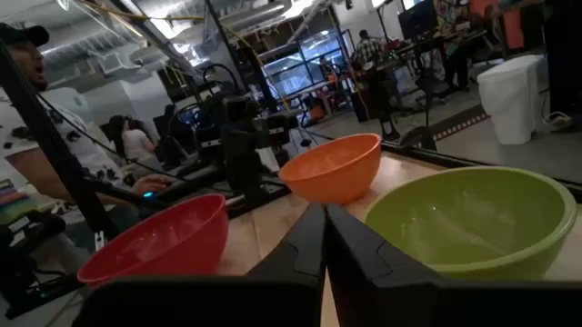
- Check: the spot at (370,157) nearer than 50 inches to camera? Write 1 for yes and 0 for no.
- 1
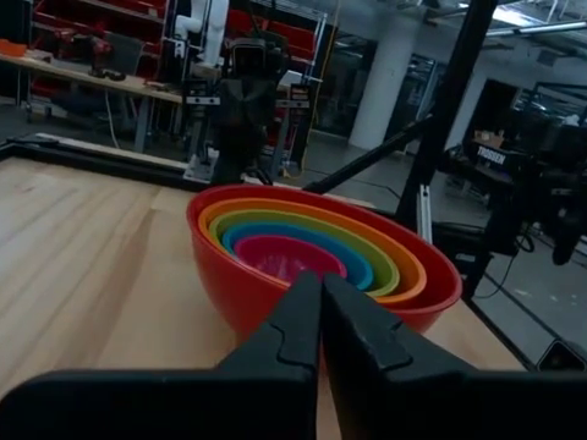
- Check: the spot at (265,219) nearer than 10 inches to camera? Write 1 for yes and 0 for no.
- 0
